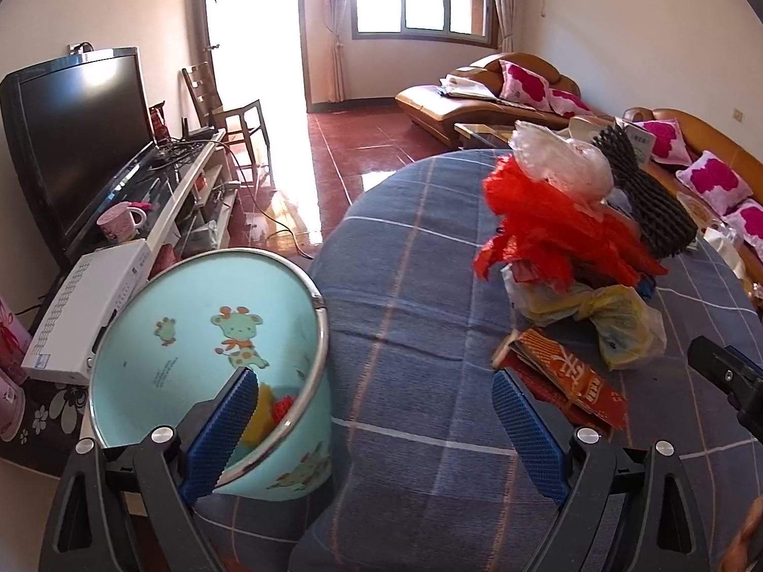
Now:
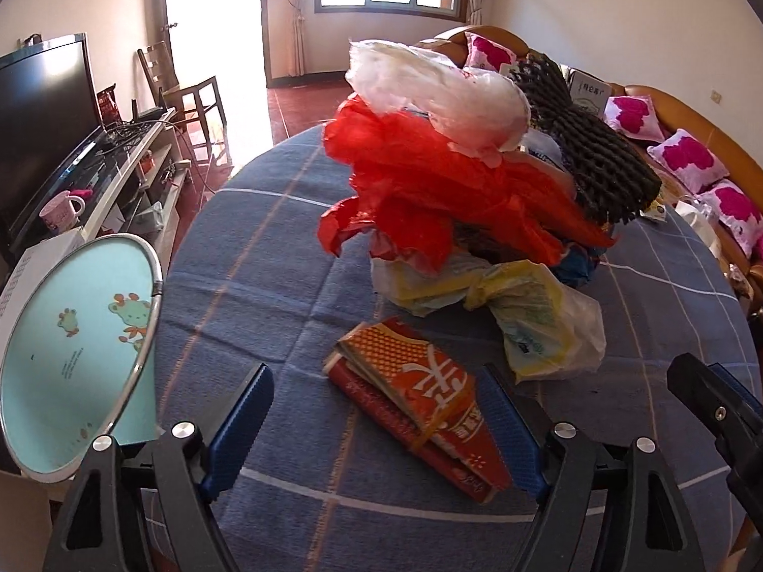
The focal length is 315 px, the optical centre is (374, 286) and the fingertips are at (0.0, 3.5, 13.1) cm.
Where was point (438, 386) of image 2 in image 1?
[571, 370]
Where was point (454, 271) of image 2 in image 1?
[569, 292]
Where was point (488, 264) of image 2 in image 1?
[590, 287]
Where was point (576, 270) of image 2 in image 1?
[642, 291]
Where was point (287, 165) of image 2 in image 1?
[405, 199]
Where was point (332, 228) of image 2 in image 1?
[487, 260]
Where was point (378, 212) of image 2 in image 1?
[530, 250]
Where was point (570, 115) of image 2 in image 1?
[638, 177]
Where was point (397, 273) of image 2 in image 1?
[531, 294]
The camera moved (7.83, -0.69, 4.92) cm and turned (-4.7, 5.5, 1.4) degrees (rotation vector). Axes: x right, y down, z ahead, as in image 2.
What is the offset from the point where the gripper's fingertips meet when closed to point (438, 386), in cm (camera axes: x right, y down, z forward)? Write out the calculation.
In image 1: (571, 370)
Lens distortion: too large to triangulate
Depth by eye: about 12.4 cm
Right of the camera: about 2.7 cm
Down from the camera: about 4.2 cm
From the fingertips = (right, down, depth) - fingertips = (2.7, 4.2, 12.4) - (0.0, 3.5, 13.1) = (2.7, 0.7, -0.7) cm
If I closed now, would that point be between the fingertips? maybe
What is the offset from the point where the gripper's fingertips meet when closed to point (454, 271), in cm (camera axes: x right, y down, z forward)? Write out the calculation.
In image 1: (569, 292)
Lens distortion: too large to triangulate
Depth by eye: about 14.6 cm
Right of the camera = (x - centre x) * depth / focal length = (454 - 374) * 14.6 / 315 = 3.7 cm
Down from the camera = (y - centre y) * depth / focal length = (271 - 286) * 14.6 / 315 = -0.7 cm
From the fingertips = (right, down, depth) - fingertips = (3.7, -0.7, 14.6) - (0.0, 3.5, 13.1) = (3.7, -4.2, 1.5) cm
If I closed now, would that point be between the fingertips? no
